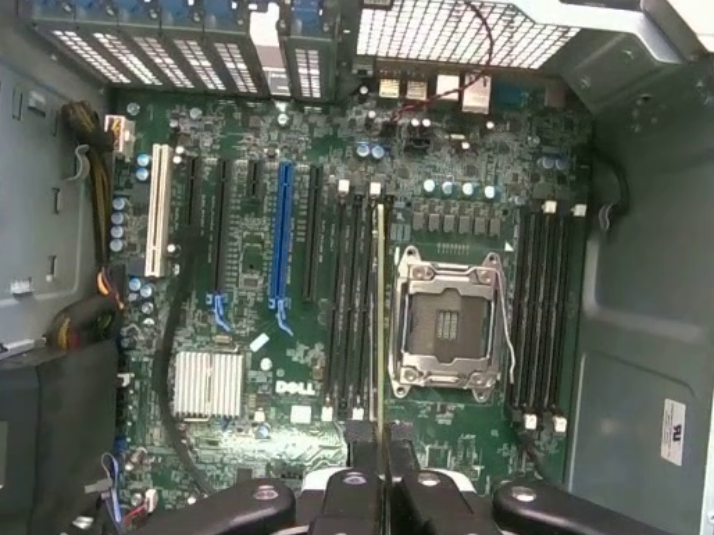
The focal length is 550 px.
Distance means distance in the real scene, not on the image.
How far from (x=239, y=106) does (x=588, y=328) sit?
27.9 centimetres

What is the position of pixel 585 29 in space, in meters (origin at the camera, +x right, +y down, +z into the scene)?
(0.101, -0.105, 0.244)

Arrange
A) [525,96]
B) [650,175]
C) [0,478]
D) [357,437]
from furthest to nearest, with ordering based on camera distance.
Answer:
[525,96]
[650,175]
[0,478]
[357,437]

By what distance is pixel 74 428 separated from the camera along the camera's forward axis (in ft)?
0.939

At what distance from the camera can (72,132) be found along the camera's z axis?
1.043 feet

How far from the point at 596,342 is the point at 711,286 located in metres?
0.112

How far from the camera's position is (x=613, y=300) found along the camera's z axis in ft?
1.138

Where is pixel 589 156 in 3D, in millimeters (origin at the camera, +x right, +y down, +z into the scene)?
(160, -76, 379)

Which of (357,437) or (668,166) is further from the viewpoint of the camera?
(668,166)

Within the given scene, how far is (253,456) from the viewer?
37.2 centimetres

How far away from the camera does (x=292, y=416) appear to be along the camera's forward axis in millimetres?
372

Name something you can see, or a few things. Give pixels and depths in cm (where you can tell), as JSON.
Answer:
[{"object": "ram", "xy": [381, 321]}, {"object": "empty processor socket", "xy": [450, 321], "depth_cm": 37.4}]

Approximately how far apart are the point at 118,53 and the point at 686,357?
33.4cm

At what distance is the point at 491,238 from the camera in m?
0.376

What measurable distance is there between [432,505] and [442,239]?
287 mm

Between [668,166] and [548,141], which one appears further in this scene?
[548,141]

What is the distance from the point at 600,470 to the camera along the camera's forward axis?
1.124 ft

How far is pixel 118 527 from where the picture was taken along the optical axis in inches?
11.02
